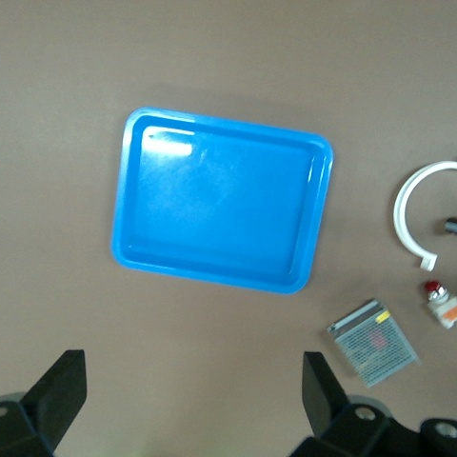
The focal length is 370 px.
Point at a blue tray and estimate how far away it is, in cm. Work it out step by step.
Position in the image: (221, 195)
Edges: (118, 184), (320, 217)
Size in the image = sqrt((320 - 118)^2 + (217 - 184)^2) = 205 px
Real size: about 33.4 cm
Depth = focal length * real size / size in the image = 370 * 33.4 / 205 = 60.3 cm
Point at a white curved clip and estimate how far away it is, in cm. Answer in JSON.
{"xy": [428, 257], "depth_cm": 61.9}
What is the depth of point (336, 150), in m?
0.610
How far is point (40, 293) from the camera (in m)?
0.662
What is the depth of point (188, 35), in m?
0.585
